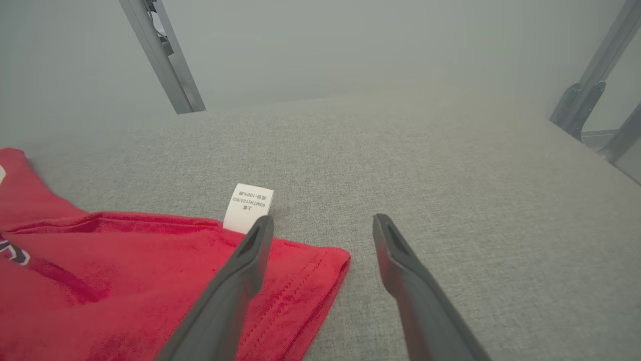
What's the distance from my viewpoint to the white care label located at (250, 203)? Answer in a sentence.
It's 15 cm away.

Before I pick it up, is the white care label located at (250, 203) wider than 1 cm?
Yes.

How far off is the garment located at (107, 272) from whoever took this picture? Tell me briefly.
Somewhere near 13 cm.

